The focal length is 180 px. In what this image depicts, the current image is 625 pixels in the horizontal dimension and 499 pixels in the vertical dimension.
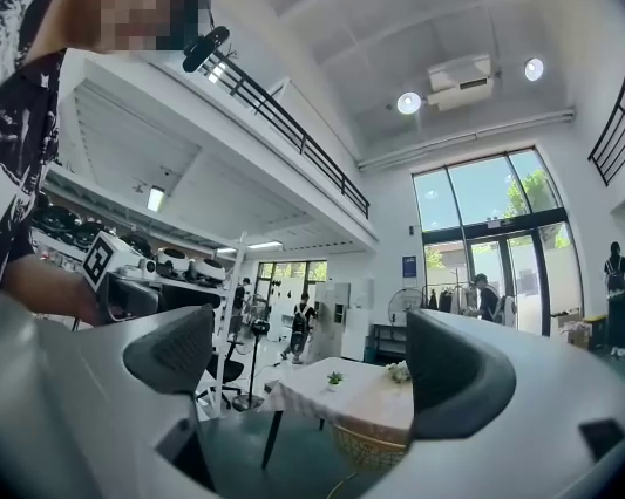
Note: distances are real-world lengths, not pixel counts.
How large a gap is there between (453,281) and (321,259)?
2800 millimetres

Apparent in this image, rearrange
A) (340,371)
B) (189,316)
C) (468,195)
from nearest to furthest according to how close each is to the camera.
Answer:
1. (189,316)
2. (340,371)
3. (468,195)

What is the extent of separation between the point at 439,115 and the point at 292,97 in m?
2.91

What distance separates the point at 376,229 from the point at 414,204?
0.93m

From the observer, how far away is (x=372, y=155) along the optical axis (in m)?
3.58

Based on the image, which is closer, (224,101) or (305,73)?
(224,101)

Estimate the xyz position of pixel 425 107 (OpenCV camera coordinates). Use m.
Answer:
(2.184, -2.642, 2.364)

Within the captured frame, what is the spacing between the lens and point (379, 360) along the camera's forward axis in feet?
9.60

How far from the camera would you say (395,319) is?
300.8cm

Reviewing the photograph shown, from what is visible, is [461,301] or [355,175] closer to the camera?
[461,301]

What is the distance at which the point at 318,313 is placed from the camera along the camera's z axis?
151.34 inches

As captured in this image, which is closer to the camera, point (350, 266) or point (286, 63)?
point (286, 63)

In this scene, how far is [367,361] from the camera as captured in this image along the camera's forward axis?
2.96m

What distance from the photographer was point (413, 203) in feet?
10.57

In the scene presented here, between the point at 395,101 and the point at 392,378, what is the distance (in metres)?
4.10

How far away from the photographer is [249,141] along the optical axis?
136.9 centimetres

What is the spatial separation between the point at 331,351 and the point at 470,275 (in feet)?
9.91

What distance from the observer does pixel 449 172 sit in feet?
9.63

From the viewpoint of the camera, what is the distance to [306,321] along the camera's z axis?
10.864 ft

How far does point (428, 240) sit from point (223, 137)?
360.7 cm

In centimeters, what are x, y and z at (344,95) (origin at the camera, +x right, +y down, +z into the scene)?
(60.3, -283.2, 251.2)

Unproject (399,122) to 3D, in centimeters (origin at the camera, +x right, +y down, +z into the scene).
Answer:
(186.2, -263.4, 292.1)

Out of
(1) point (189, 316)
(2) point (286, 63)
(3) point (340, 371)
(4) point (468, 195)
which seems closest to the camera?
(1) point (189, 316)
